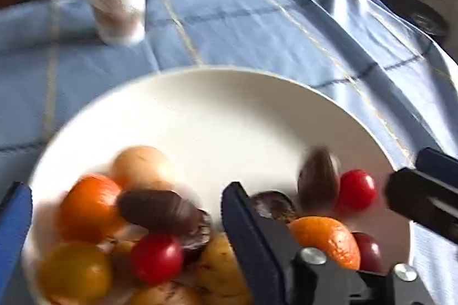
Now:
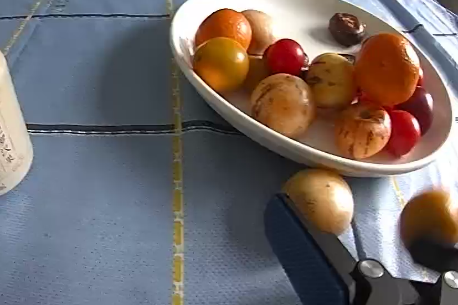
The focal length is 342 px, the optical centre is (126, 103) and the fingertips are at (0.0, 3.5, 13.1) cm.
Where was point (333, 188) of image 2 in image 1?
out of view
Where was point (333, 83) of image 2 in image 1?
[226, 295]
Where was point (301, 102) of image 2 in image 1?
out of view
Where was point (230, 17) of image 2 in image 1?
[90, 194]
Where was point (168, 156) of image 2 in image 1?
out of view
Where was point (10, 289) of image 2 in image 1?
out of view
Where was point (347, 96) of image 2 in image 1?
[248, 304]
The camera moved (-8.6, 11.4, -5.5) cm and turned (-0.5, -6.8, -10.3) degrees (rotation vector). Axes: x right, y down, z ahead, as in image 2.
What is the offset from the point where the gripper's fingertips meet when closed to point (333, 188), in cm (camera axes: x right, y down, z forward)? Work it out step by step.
In image 1: out of view, so can't triangulate
Depth by eye ≈ 14.9 cm
Right of the camera ≈ 10.7 cm
Down from the camera ≈ 4.4 cm
Offset = (right, down, depth) - fingertips = (10.7, 4.4, 14.9) - (0.0, 3.5, 13.1) = (10.7, 0.9, 1.8) cm
Would the fingertips close on that exact spot? no
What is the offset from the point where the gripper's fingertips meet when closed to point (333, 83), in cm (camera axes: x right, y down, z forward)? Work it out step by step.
In image 1: (226, 295)
Lens distortion: too large to triangulate
Depth by eye ≈ 19.3 cm
Right of the camera ≈ 13.5 cm
Down from the camera ≈ -1.3 cm
Offset = (right, down, depth) - fingertips = (13.5, -1.3, 19.3) - (0.0, 3.5, 13.1) = (13.5, -4.8, 6.2) cm
Would the fingertips close on that exact spot? no
